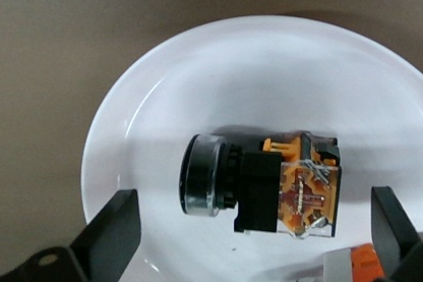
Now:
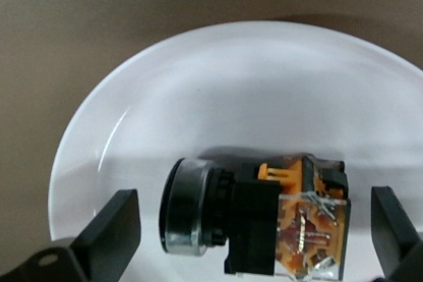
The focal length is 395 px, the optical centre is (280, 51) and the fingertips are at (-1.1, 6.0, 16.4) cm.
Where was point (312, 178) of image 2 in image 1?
[309, 150]
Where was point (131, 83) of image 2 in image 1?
[153, 71]
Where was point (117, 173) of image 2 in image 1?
[140, 149]
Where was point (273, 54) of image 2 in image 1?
[276, 45]
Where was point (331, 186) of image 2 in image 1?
[326, 157]
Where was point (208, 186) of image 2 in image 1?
[221, 158]
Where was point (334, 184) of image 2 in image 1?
[327, 155]
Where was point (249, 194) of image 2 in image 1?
[256, 163]
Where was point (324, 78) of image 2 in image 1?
[321, 66]
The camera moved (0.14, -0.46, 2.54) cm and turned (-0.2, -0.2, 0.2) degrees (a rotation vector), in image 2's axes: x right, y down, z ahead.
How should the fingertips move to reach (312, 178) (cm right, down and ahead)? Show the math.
In image 1: (309, 150)
Lens distortion: small
Without the rotation = (309, 150) rotated by (0.2, 0.2, -0.2) degrees = (311, 148)
Disparity in y = 148 - 178 = -30 px
Pixels from centre = 148 - 51 = 97 px
Depth = (focal length * move down - pixels from centre * move ahead) / disparity = (395 * (-0.46) - 97 * 2.54) / (-30) = (-181.7 - 246.38) / (-30) = -428.08 / (-30) = 14.3 cm
Right of the camera = (x - centre x) * depth / focal length = (312 - 280) * 14.3 / 395 = 1.2 cm
Down from the camera = (y - centre y) * depth / focal length = (178 - 51) * 14.3 / 395 = 4.6 cm
Offset = (right, down, depth) - fingertips = (1.2, 4.6, 14.3) - (-1.1, 6.0, 16.4) = (2.3, -1.4, -2.1) cm
Between the fingers? maybe
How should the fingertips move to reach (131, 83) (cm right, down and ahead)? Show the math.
In image 1: (153, 71)
Lens distortion: small
Without the rotation = (153, 71) rotated by (0.2, 0.2, -0.2) degrees = (155, 70)
Disparity in x = 155 - 131 = 24 px
Pixels from centre = 155 - 280 = -125 px
Depth = (focal length * move right - pixels from centre * move ahead) / disparity = (395 * 0.14 - (-125) * 2.54) / 24 = (55.3 - (-317.5)) / 24 = 372.8 / 24 = 15.5 cm
Right of the camera = (x - centre x) * depth / focal length = (131 - 280) * 15.5 / 395 = -5.8 cm
Down from the camera = (y - centre y) * depth / focal length = (83 - 51) * 15.5 / 395 = 1.3 cm
Offset = (right, down, depth) - fingertips = (-5.8, 1.3, 15.5) - (-1.1, 6.0, 16.4) = (-4.7, -4.7, -0.9) cm
Between the fingers? no
